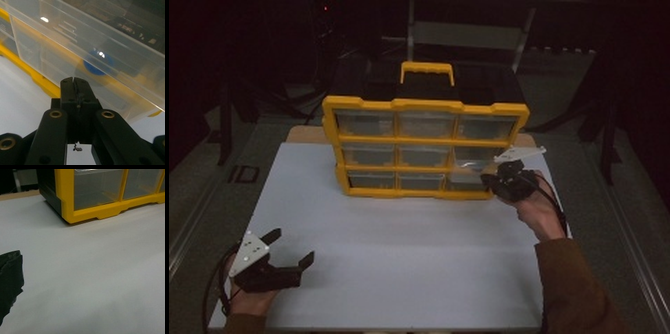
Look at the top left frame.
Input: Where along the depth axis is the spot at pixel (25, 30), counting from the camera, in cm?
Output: ~16.8 cm
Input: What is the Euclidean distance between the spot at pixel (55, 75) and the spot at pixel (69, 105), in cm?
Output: ~11.6 cm
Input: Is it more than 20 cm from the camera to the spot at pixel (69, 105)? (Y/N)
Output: N
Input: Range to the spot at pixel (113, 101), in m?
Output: ~0.165 m
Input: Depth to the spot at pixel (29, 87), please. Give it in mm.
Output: ~258 mm
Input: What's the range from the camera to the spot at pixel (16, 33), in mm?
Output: ~179 mm
